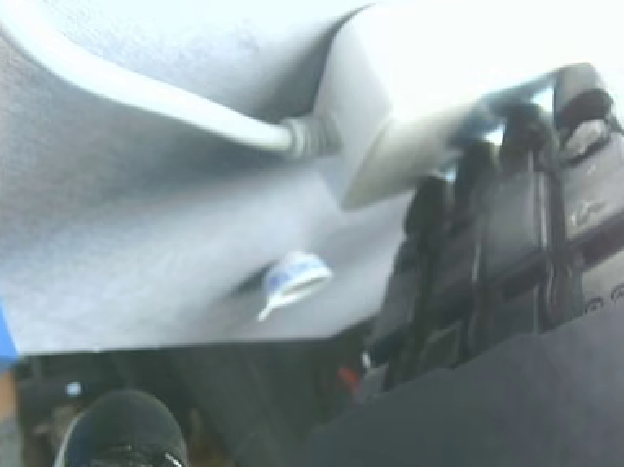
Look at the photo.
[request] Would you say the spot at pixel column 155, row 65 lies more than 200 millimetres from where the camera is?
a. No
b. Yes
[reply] a. No
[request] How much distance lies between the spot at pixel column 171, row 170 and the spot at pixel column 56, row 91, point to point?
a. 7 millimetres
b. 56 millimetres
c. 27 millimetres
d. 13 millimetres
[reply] b. 56 millimetres
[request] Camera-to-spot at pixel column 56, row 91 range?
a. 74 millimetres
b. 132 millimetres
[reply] b. 132 millimetres
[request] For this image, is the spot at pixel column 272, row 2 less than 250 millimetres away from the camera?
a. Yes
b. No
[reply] a. Yes
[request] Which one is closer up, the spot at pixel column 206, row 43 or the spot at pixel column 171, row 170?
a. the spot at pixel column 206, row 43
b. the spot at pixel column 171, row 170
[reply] a. the spot at pixel column 206, row 43
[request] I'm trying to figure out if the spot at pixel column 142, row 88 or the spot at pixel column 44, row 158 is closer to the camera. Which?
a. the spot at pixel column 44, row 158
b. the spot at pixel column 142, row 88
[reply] b. the spot at pixel column 142, row 88
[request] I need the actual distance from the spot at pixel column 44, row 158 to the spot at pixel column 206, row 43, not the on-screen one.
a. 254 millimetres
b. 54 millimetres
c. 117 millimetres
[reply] b. 54 millimetres
